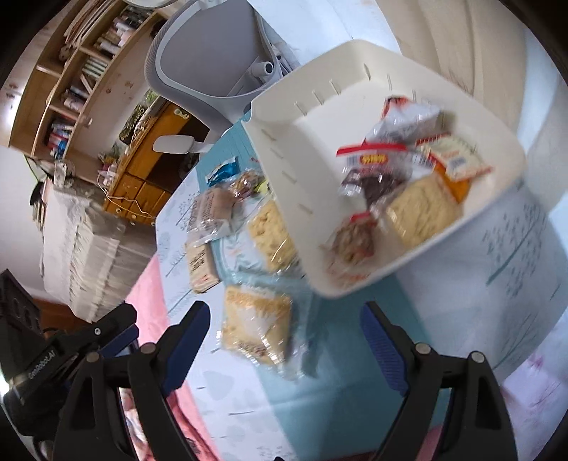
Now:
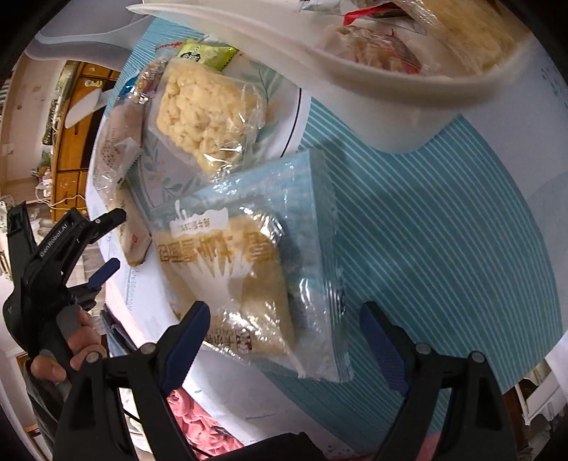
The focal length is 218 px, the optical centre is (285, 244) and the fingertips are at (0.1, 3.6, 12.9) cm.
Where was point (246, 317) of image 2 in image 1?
[266, 340]
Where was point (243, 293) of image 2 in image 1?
[268, 330]
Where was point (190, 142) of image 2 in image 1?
[265, 250]
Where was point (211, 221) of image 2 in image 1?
[266, 293]
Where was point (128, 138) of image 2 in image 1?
[224, 219]
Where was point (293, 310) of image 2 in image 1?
[290, 344]
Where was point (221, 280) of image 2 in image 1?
[260, 320]
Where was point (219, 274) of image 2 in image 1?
[260, 317]
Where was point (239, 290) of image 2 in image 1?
[267, 328]
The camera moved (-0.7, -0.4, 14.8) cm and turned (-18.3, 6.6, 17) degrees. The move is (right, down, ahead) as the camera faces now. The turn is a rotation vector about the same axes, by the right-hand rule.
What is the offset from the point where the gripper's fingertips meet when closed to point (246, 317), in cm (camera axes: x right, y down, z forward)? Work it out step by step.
Same point in image 1: (266, 340)
Lens distortion: too large to triangulate
Estimated depth ≈ 12.4 cm
Right of the camera ≈ -2.3 cm
Down from the camera ≈ 4.4 cm
Offset = (right, down, depth) − fingertips = (-2.3, 4.4, 12.4) − (0.1, 3.6, 12.9) = (-2.4, 0.8, -0.5) cm
Between the fingers? maybe
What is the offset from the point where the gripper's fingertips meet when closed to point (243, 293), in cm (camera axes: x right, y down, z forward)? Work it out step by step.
Same point in image 1: (268, 330)
Lens distortion: too large to triangulate
Estimated depth ≈ 12.1 cm
Right of the camera = (x − centre x) × depth / focal length = (243 − 285) × 12.1 / 218 = -2.3 cm
Down from the camera = (y − centre y) × depth / focal length = (293 − 244) × 12.1 / 218 = 2.7 cm
Offset = (right, down, depth) − fingertips = (-2.3, 2.7, 12.1) − (0.1, 3.6, 12.9) = (-2.4, -0.9, -0.8) cm
Between the fingers? maybe
